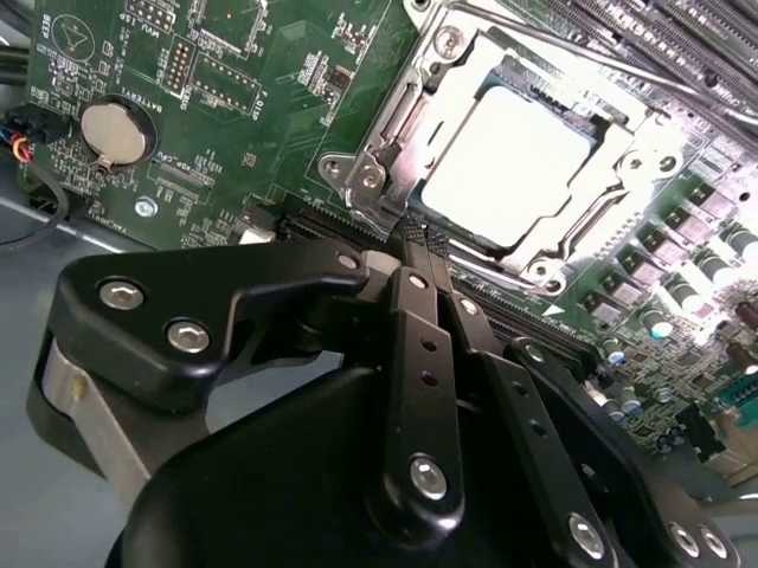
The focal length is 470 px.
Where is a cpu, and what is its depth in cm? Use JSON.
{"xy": [508, 166], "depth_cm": 14.6}
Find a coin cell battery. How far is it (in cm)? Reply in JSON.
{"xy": [114, 131], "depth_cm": 14.7}
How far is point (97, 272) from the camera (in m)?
0.07
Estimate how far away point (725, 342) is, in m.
0.19
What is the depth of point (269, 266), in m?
0.10
